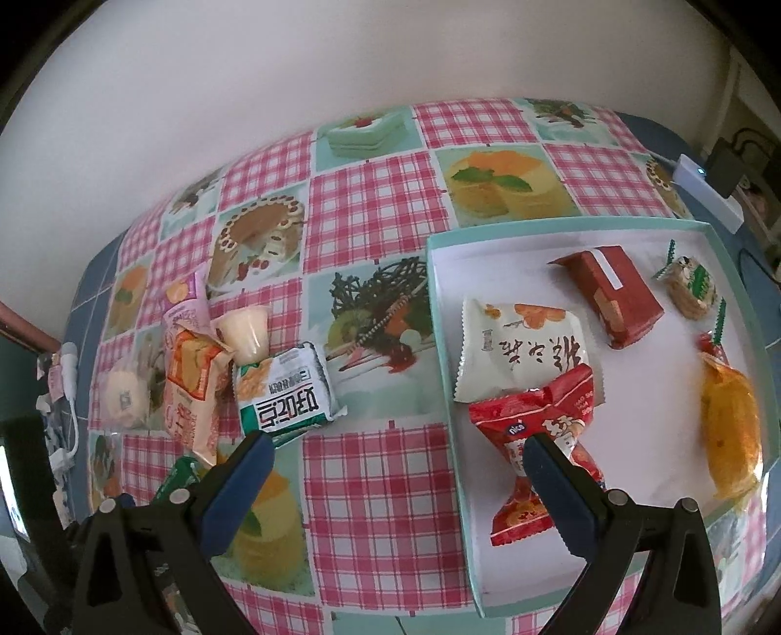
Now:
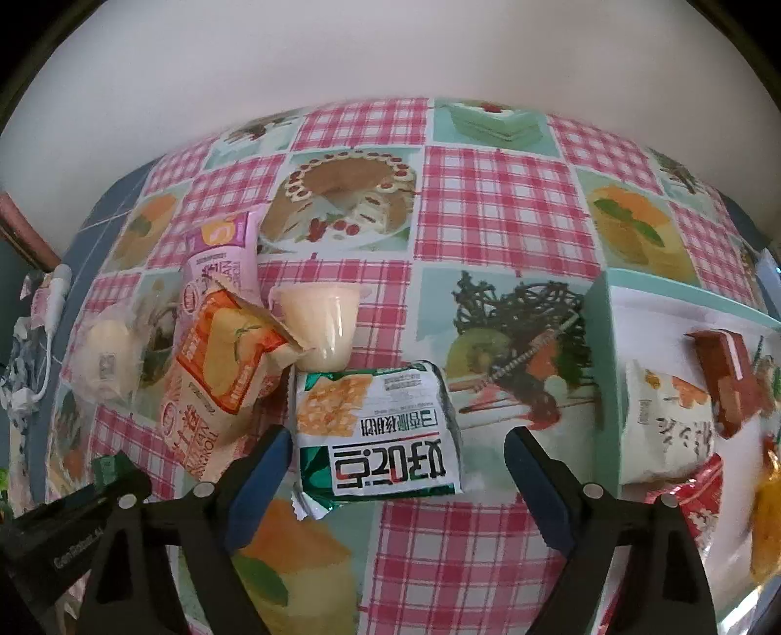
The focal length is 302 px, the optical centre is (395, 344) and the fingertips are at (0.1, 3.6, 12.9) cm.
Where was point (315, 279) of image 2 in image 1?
[245, 306]
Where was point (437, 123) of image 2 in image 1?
[318, 154]
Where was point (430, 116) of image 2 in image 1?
[313, 149]
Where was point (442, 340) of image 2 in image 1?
[324, 325]
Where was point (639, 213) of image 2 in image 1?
[503, 168]
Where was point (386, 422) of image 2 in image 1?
[282, 383]
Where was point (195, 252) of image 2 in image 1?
[166, 310]
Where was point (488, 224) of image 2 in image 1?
[355, 230]
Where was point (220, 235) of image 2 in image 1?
[179, 294]
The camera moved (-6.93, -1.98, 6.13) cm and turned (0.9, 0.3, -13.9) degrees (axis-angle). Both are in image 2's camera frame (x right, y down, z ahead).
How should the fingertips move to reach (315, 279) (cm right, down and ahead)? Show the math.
Match in image 1: (245, 306)
Lens distortion: too large to triangulate
Depth by eye ≈ 16.7 cm
Right of the camera ≈ -4.6 cm
Down from the camera ≈ -3.8 cm
From the fingertips = (right, down, depth) - fingertips = (-4.6, -3.8, 16.7) - (0.1, 3.6, 12.9) = (-4.7, -7.4, 3.8) cm
If I closed now, would that point be between the fingertips? no
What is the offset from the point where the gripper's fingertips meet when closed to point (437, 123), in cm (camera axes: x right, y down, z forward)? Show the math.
Match in image 1: (318, 154)
Lens distortion: too large to triangulate
Depth by eye ≈ 20.9 cm
Right of the camera ≈ 3.6 cm
Down from the camera ≈ -19.2 cm
From the fingertips = (right, down, depth) - fingertips = (3.6, -19.2, 20.9) - (0.1, 3.6, 12.9) = (3.5, -22.8, 8.0) cm
If I closed now, would that point be between the fingertips? no
